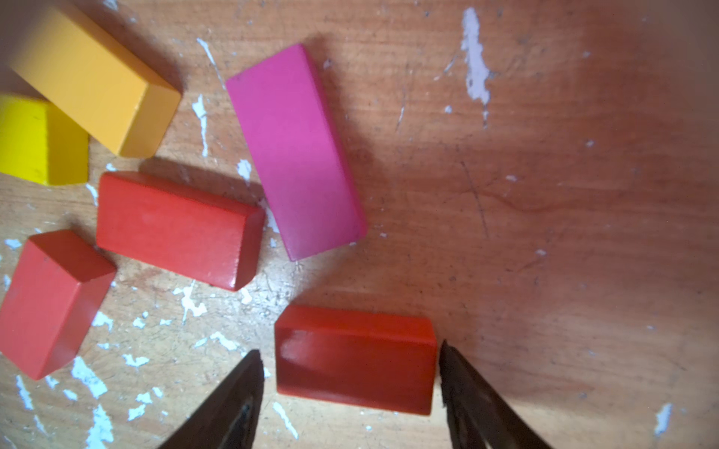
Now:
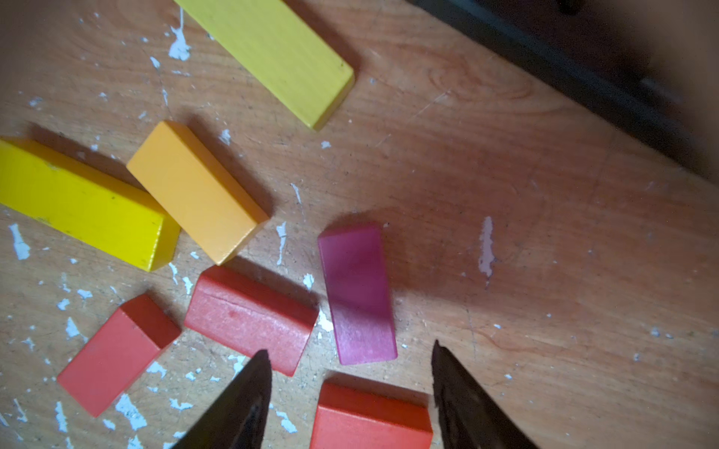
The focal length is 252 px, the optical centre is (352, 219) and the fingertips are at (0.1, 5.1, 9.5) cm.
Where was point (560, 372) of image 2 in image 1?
[624, 232]
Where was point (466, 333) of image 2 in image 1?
[468, 199]
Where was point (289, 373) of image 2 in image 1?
[232, 288]
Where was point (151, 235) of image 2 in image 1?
[38, 136]
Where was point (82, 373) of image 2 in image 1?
[9, 331]
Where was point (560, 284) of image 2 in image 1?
[600, 88]
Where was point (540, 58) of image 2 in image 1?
out of view
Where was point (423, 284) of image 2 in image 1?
[392, 138]
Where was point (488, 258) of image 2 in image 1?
[481, 75]
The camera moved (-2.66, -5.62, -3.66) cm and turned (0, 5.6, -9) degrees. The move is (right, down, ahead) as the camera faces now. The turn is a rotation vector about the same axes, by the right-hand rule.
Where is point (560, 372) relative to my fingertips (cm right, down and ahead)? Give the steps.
Match in image 1: (624, 232)
Lens distortion: small, but non-square pixels can throw off triangulation
Depth ≈ 12.9 cm
Right of the camera ≈ 10.7 cm
Down from the camera ≈ 7.3 cm
From the fingertips = (right, down, depth) - fingertips = (10.7, 7.3, 12.9) - (0.1, 5.1, 9.5) = (10.6, 2.2, 3.4) cm
If I closed now, would that point be between the fingertips? no
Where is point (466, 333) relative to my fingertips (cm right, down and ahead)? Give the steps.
Match in image 1: (468, 199)
Lens distortion: small
With the camera's turn undone = (468, 199) rotated by (0, -5.6, 9) degrees = (441, 216)
Disparity in y = 216 - 333 = -117 px
Pixels from centre = 216 - 219 = -3 px
Depth = (focal length × move down - pixels from centre × move ahead) / disparity = (252 × (-5.62) - (-3) × (-3.66)) / (-117) = (-1416.24 - 10.98) / (-117) = -1427.22 / (-117) = 12.2 cm
Right of the camera ≈ 5.5 cm
Down from the camera ≈ 5.2 cm
From the fingertips = (right, down, depth) - fingertips = (5.5, 5.2, 12.2) - (0.1, 5.1, 9.5) = (5.4, 0.1, 2.7) cm
If I closed now, would that point be between the fingertips? no
